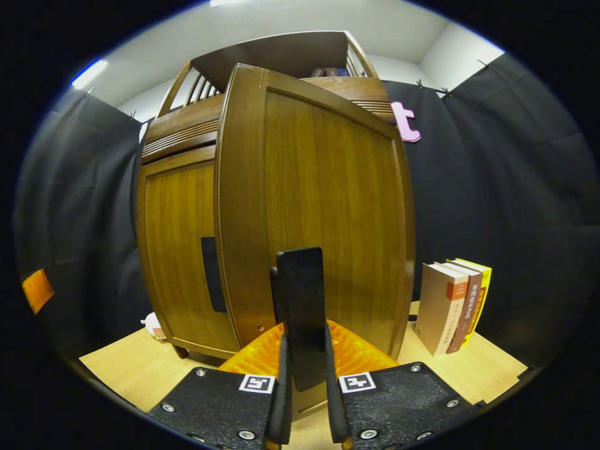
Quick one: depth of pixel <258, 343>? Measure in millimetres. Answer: About 108 millimetres from the camera.
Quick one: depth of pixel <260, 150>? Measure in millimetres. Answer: About 174 millimetres from the camera.
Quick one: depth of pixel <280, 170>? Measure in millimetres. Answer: About 190 millimetres from the camera.
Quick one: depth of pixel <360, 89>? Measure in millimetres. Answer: About 302 millimetres from the camera.
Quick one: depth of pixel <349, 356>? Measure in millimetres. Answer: About 87 millimetres from the camera.
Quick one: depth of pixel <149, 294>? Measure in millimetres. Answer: About 364 millimetres from the camera.
